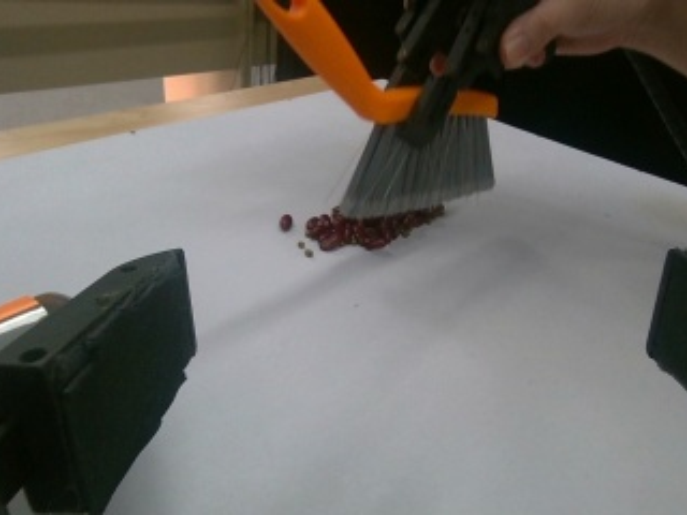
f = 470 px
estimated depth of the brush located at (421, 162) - 30 centimeters
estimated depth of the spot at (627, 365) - 26 centimeters
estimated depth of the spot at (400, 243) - 34 centimeters
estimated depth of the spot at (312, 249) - 31 centimeters
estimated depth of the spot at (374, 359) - 24 centimeters
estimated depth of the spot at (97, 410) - 6 centimeters
